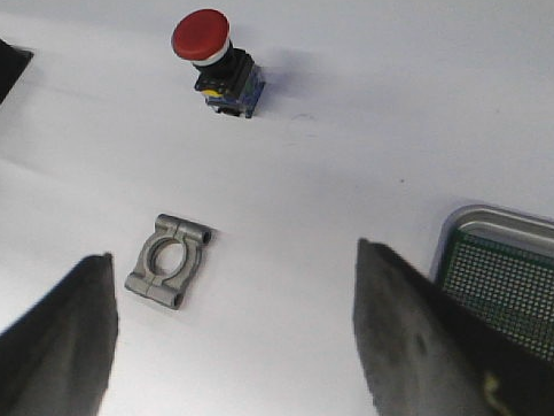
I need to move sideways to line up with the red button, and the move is 2 cm to the left.
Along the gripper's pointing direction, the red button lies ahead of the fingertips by 25 cm.
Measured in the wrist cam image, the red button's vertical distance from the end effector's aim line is 1 cm up.
